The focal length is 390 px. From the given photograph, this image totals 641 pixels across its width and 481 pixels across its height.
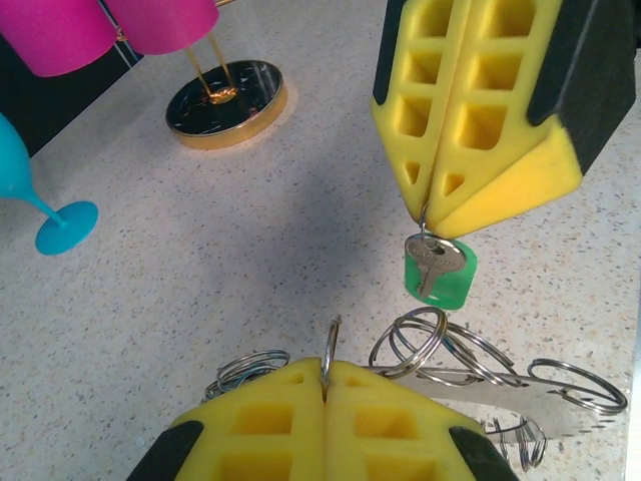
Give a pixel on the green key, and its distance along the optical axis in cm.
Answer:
(439, 271), 12.2 cm

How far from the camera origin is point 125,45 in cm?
62.6

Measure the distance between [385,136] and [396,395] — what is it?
2.69 inches

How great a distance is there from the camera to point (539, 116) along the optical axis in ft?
0.261

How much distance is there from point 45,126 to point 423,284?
2.076ft

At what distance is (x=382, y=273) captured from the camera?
0.312 meters

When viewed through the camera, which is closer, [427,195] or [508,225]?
[427,195]

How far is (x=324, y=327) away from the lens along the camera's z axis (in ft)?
0.973

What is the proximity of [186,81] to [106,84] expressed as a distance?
15.4 centimetres

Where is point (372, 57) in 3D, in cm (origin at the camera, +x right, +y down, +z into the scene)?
(6.6, -23.3, 49.7)

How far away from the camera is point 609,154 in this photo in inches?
12.91

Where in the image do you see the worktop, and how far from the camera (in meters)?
(250,251), 0.356 meters

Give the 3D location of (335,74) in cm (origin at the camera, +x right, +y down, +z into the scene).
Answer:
(1.8, -20.9, 49.3)

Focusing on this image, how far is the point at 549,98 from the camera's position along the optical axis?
0.078 meters

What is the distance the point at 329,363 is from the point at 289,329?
22.1cm

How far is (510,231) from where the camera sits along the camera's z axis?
0.306m

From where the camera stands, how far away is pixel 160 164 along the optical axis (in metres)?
0.464

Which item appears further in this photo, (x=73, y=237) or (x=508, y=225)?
(x=73, y=237)

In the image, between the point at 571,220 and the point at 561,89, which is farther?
the point at 571,220
